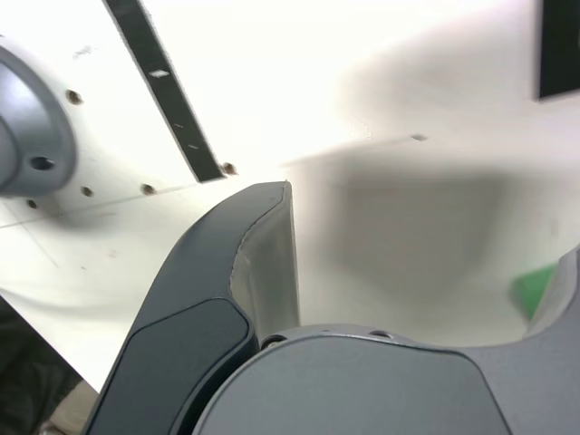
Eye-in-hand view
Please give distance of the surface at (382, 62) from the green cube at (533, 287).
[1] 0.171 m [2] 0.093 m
1
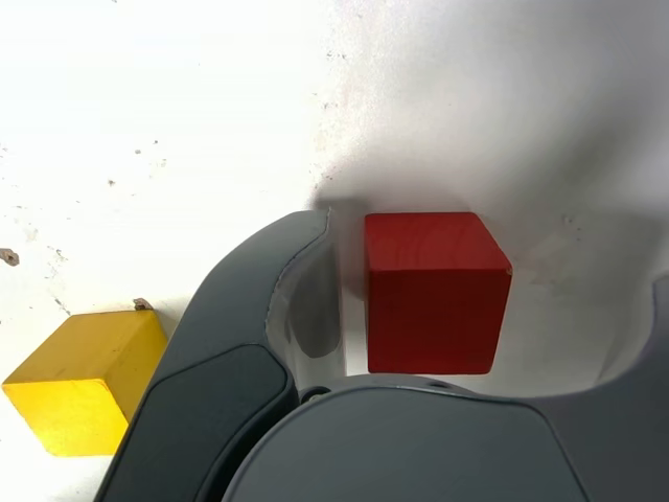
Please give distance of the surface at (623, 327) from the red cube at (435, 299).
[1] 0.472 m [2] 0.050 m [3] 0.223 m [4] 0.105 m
4
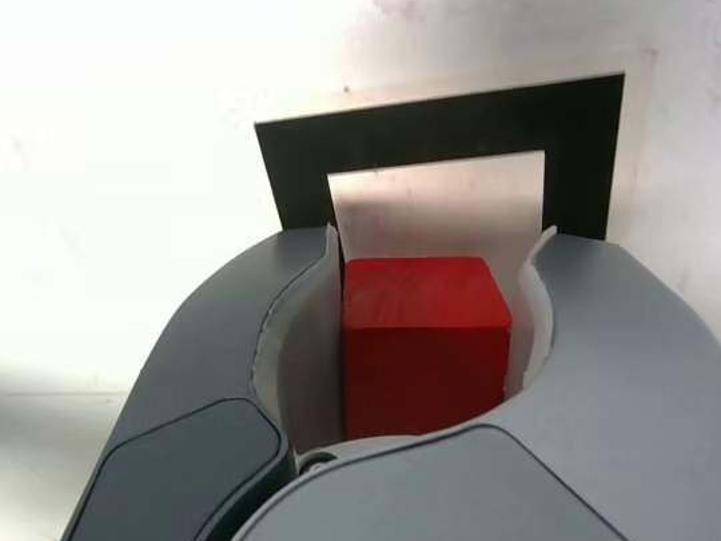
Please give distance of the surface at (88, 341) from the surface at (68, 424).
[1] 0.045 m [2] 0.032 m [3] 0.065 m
3
